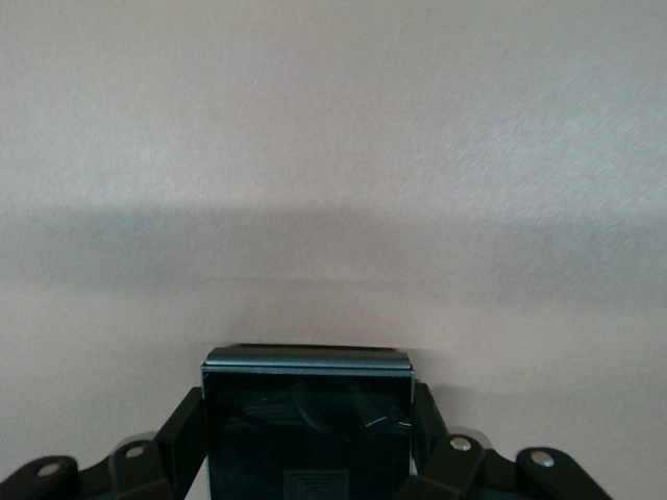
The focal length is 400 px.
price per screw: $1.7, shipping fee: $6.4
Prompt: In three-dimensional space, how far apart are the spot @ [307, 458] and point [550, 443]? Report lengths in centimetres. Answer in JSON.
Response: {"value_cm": 9.0}

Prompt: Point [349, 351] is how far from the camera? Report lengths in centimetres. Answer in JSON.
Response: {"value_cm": 14.3}

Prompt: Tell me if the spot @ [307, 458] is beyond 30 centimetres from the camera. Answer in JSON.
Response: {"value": false}

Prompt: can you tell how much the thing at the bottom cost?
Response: no, i can't tell its price from a photo.

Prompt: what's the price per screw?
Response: the price per screw is $1.7.

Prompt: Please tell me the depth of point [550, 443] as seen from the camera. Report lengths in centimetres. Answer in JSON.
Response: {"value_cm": 14.8}

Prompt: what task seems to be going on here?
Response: gripping a dark, glossy object

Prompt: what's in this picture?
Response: a dark, glossy rectangular object sits between two black gripper arms at the bottom, in front of a plain pale grey surface.

